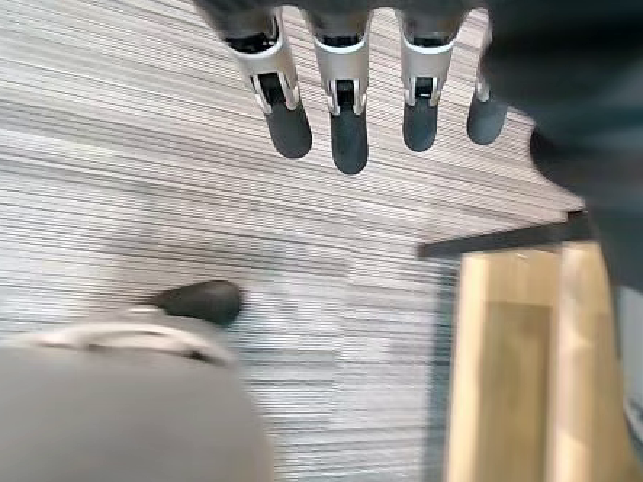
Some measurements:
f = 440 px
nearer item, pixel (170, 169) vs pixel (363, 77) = pixel (363, 77)
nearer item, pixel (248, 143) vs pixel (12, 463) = pixel (12, 463)
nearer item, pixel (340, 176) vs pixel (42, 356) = pixel (42, 356)
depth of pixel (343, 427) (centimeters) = 58
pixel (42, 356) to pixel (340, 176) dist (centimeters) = 47
